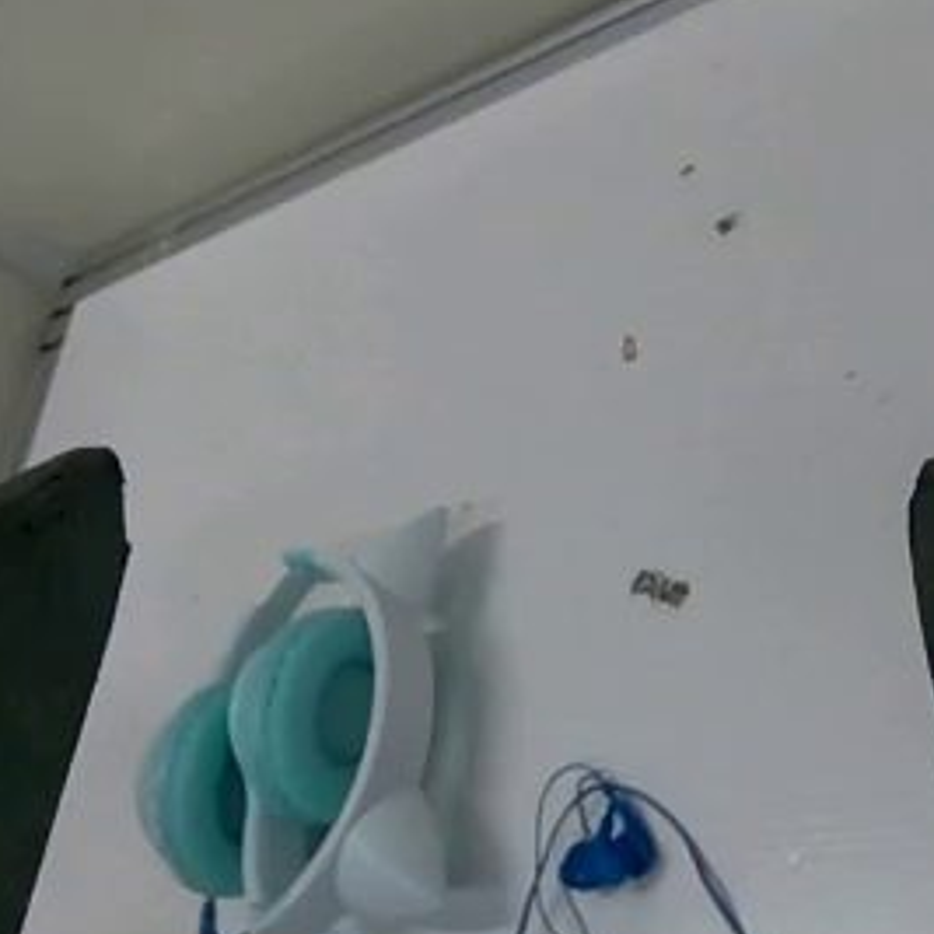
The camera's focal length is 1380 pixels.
[request] If the goal is to get the ear cup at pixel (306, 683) farther from the photo's vertical midline, should I tap its right or left side?
[reply] right
[request] If you faced the camera, which of your ears, right or left, would be nearer to the ear cup?
[reply] right
